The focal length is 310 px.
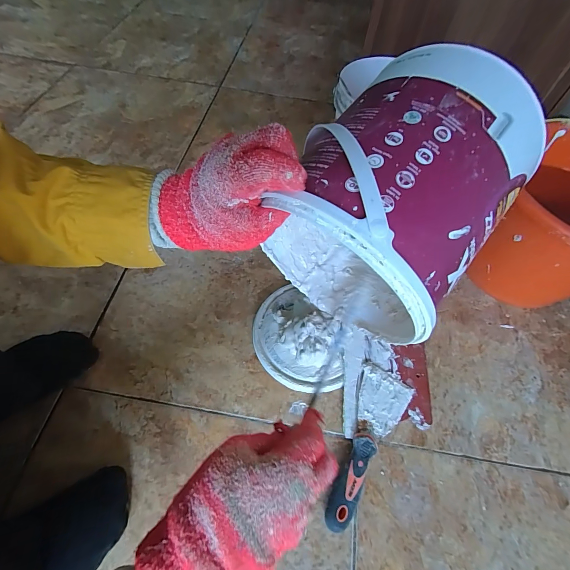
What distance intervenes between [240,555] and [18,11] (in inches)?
61.58

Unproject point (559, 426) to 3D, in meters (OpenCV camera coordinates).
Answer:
(0.386, 0.199, 0.439)

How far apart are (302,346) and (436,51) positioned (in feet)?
1.119

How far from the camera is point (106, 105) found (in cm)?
76.4

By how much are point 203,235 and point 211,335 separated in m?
0.262

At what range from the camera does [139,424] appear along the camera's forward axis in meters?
0.409

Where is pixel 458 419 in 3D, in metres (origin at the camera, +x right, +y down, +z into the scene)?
(0.243, 0.188, 0.436)

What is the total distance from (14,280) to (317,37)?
112.4 cm

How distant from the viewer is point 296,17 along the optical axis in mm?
1152

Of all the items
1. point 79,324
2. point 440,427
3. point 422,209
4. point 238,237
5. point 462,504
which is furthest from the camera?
point 79,324

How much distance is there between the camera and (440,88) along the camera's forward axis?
8.86 inches

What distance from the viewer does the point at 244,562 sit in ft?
0.619

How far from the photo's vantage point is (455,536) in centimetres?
36.7

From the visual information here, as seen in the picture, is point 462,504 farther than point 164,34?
No

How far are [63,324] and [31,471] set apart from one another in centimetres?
19.6

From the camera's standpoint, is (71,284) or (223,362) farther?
(71,284)

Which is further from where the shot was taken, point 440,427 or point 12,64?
point 12,64

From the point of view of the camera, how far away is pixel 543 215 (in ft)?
1.247

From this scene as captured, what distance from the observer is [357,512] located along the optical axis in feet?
1.223

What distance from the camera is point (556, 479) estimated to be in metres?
0.404

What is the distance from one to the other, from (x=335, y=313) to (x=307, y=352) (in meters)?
0.097

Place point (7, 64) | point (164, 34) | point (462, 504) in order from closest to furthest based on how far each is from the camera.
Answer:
point (462, 504)
point (7, 64)
point (164, 34)

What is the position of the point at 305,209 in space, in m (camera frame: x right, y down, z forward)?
(0.013, -0.050, 0.204)
